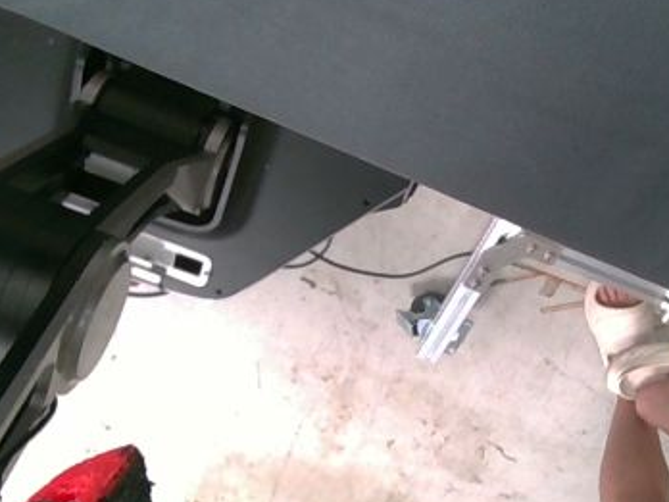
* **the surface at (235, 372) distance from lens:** 5.4 feet.
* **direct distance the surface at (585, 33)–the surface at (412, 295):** 4.1 feet.
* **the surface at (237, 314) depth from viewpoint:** 5.1 feet.
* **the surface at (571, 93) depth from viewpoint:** 0.8 feet.
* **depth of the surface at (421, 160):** 0.8 feet.
